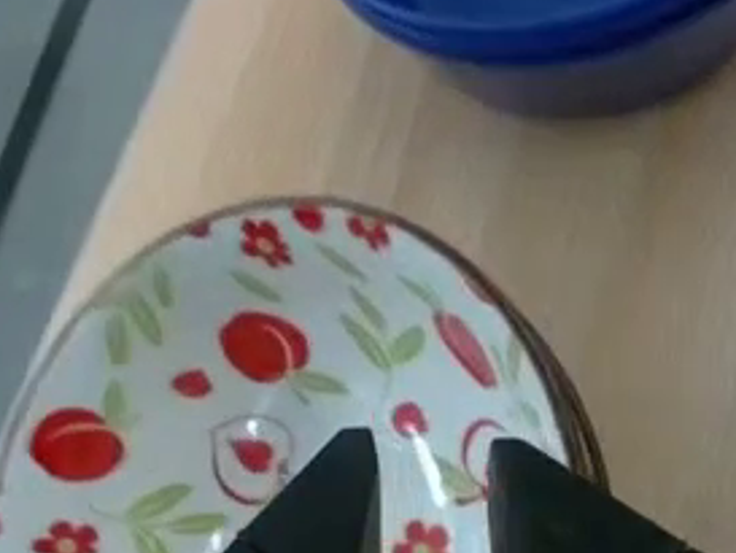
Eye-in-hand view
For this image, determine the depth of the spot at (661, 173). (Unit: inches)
8.4 in from the camera.
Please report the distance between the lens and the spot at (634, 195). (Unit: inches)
Maybe 8.4 in.
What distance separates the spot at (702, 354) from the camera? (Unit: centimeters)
Roughly 19.6 cm.
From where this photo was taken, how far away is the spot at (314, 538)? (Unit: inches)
Roughly 3.0 in.
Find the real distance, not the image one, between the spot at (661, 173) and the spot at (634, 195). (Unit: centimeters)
I get 0.8 cm.
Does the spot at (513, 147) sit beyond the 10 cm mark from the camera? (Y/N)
Y
